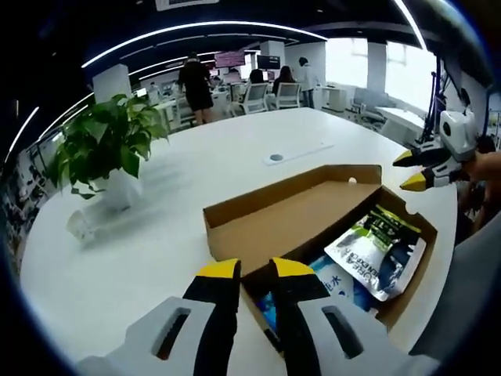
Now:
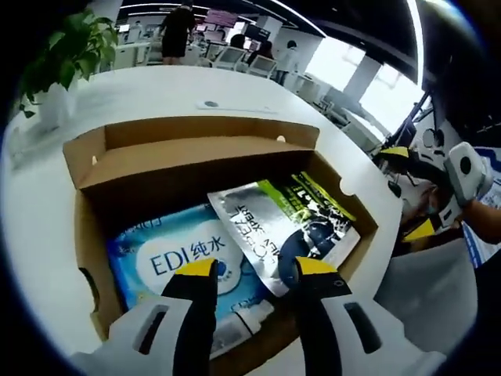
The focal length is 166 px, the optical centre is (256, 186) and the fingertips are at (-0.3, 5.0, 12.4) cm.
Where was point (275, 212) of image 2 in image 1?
[369, 246]
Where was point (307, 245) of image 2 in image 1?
[393, 263]
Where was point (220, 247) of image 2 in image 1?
[338, 282]
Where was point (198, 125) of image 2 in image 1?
[283, 188]
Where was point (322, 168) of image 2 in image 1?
[391, 199]
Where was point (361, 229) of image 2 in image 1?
[426, 238]
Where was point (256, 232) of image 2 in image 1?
[362, 265]
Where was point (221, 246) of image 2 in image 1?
[339, 281]
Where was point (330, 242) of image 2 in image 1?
[407, 255]
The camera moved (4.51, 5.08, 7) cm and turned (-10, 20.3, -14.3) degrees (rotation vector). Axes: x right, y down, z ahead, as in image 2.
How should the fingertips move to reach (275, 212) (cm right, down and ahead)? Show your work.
Match in image 1: (369, 246)
Lens distortion: too large to triangulate
Depth ≈ 16.9 cm
Right of the camera = (x − centre x) × depth / focal length = (275 − 256) × 16.9 / 166 = 1.9 cm
Down from the camera = (y − centre y) × depth / focal length = (212 − 186) × 16.9 / 166 = 2.6 cm
Offset = (right, down, depth) − fingertips = (1.9, 2.6, 16.9) − (-0.3, 5.0, 12.4) = (2.2, -2.4, 4.5) cm
Between the fingers? no
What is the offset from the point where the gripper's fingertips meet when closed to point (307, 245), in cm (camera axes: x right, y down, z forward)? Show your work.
Match in image 1: (393, 263)
Lens distortion: too large to triangulate
Depth ≈ 15.1 cm
Right of the camera ≈ 5.0 cm
Down from the camera ≈ 5.8 cm
Offset = (right, down, depth) − fingertips = (5.0, 5.8, 15.1) − (-0.3, 5.0, 12.4) = (5.3, 0.8, 2.7) cm
Between the fingers? no
